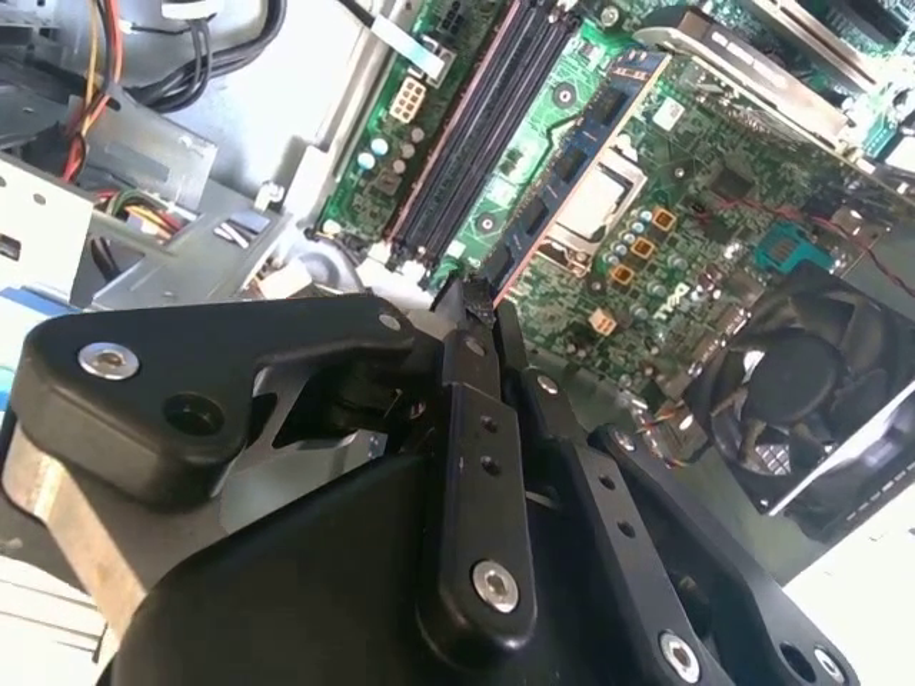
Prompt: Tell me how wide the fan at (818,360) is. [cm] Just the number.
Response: 9.0

